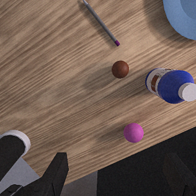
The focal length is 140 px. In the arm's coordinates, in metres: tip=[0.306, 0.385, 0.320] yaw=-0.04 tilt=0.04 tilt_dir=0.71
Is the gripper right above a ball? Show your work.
Ball: at (119, 69)
Spot straight below the gripper: (106, 91)
Error right in the image ≈ 0.030 m
Error up in the image ≈ 0.061 m
Image right, in the arm's axes = (cos(yaw), sin(yaw)) = (cos(-0.04), sin(-0.04)) = (0.999, -0.040)
Image up, in the arm's axes = (-sin(yaw), cos(yaw)) = (0.040, 0.999)
Move = error right * image right + error up * image up = 0.030 * (0.999, -0.040) + 0.061 * (0.040, 0.999) = (0.032, 0.060) m
Goal = tip + move = (0.306, 0.385) + (0.032, 0.060) = (0.338, 0.445) m
Distance to move = sqrt(0.032^2 + 0.060^2) = 0.068 m
Lined up (within 0.02 m)? 0.068 >= 0.02, so no
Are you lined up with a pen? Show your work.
Pen: at (101, 23)
Spot straight below the gripper: (106, 91)
Error right in the image ≈ -0.013 m
Error up in the image ≈ 0.163 m
Image right, in the arm's axes = (cos(yaw), sin(yaw)) = (cos(-0.04), sin(-0.04)) = (0.999, -0.040)
Image up, in the arm's axes = (-sin(yaw), cos(yaw)) = (0.040, 0.999)
Move = error right * image right + error up * image up = -0.013 * (0.999, -0.040) + 0.163 * (0.040, 0.999) = (-0.006, 0.163) m
Goal = tip + move = (0.306, 0.385) + (-0.006, 0.163) = (0.300, 0.548) m
Distance to move = sqrt((-0.006)^2 + 0.163^2) = 0.163 m
Lined up (within 0.02 m)? 0.163 >= 0.02, so no
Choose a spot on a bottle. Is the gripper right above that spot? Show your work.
Bottle: at (172, 85)
Spot straight below the gripper: (106, 91)
Error right in the image ≈ 0.118 m
Error up in the image ≈ 0.037 m
Image right, in the arm's axes = (cos(yaw), sin(yaw)) = (cos(-0.04), sin(-0.04)) = (0.999, -0.040)
Image up, in the arm's axes = (-sin(yaw), cos(yaw)) = (0.040, 0.999)
Move = error right * image right + error up * image up = 0.118 * (0.999, -0.040) + 0.037 * (0.040, 0.999) = (0.119, 0.032) m
Goal = tip + move = (0.306, 0.385) + (0.119, 0.032) = (0.425, 0.417) m
Distance to move = sqrt(0.119^2 + 0.032^2) = 0.123 m
Lined up (within 0.02 m)? 0.123 >= 0.02, so no
